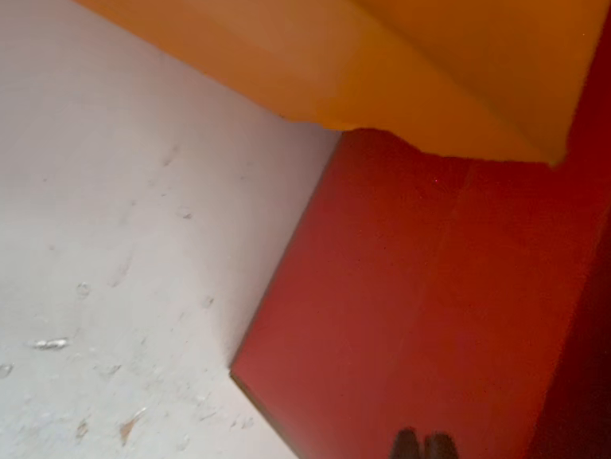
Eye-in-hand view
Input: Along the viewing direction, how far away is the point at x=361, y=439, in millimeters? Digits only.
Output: 128
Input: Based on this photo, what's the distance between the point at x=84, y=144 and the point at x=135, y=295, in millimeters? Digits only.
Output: 45
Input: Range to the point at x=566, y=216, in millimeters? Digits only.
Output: 93
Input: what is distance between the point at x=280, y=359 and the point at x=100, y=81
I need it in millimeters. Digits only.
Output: 91
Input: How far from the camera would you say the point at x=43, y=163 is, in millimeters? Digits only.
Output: 161
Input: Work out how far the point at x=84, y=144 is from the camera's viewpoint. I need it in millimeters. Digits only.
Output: 164
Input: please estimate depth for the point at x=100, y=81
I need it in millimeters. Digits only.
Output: 163
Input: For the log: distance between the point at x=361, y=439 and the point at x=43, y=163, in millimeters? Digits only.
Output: 108
